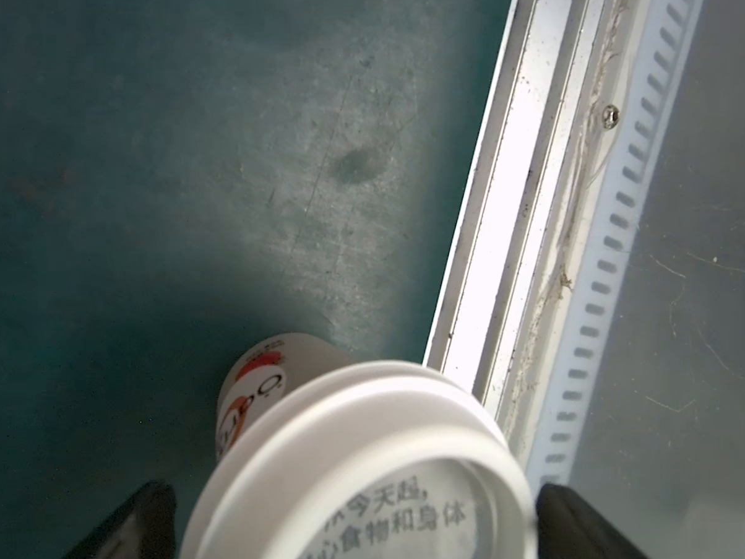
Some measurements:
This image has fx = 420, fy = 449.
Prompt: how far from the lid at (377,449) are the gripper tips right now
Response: 3.9 cm from the fingertips.

